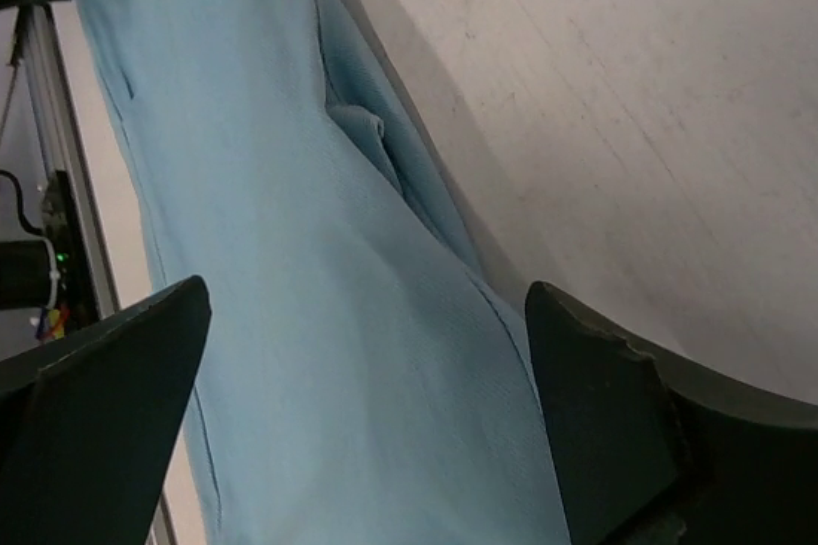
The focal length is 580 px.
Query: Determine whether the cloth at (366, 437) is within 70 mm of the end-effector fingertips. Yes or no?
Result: no
